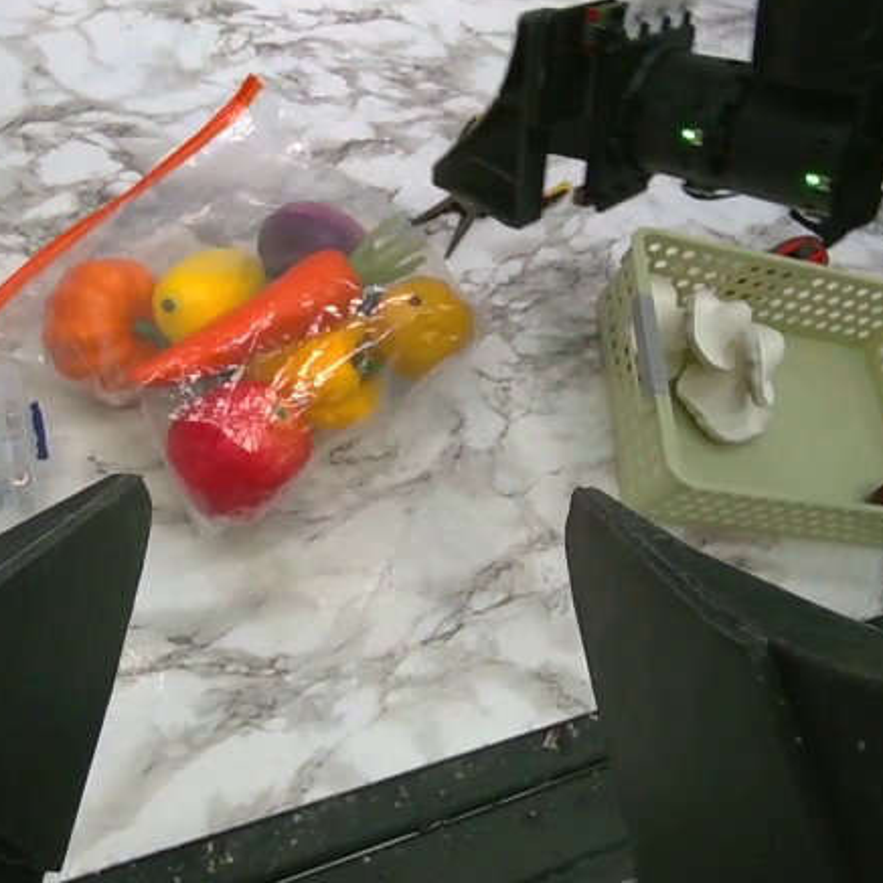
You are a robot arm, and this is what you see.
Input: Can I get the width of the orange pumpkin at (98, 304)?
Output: 2.4 inches
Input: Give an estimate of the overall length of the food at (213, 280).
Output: 2.8 inches
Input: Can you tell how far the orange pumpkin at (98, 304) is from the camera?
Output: 17.4 inches
